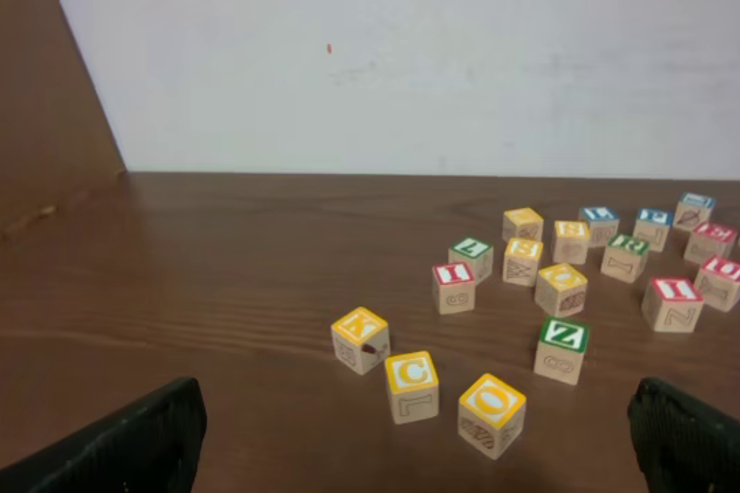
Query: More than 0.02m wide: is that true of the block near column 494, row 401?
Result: yes
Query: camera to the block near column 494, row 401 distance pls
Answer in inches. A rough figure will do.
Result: 10
